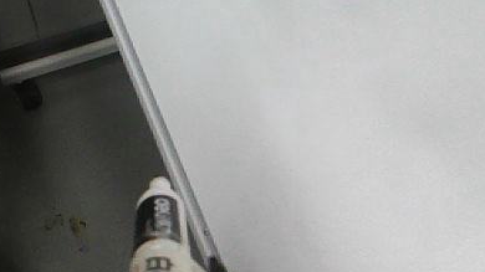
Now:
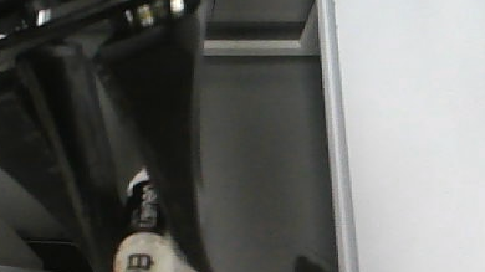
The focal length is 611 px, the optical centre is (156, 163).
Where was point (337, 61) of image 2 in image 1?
[119, 16]
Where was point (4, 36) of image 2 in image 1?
out of view
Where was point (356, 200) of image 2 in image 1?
[171, 130]
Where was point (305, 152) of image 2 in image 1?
hidden
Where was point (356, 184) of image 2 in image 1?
[167, 116]
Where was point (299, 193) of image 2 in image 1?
hidden
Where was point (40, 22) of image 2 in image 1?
out of view
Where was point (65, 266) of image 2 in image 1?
out of view
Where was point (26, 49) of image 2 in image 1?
out of view
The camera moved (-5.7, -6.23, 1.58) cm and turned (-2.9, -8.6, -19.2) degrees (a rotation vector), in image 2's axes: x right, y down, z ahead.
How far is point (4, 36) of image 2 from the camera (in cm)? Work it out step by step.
In image 1: out of view, so can't triangulate
Depth by eye ≈ 12.8 cm
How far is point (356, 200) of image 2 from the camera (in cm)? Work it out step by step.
In image 1: (171, 130)
Lens distortion: small
With the camera's turn undone = (171, 130) rotated by (2.9, 8.6, 19.2) degrees = (278, 121)
Parallax in y = 121 − 200 = -79 px
Pixels from centre = 121 − 163 = -42 px
Depth = (focal length × move down − pixels from centre × move ahead) ÷ parallax = (611 × (-6.23) − (-42) × 1.58) ÷ (-79) = (-3806.53 − (-66.36)) ÷ (-79) = -3740.17 ÷ (-79) = 47.3 cm
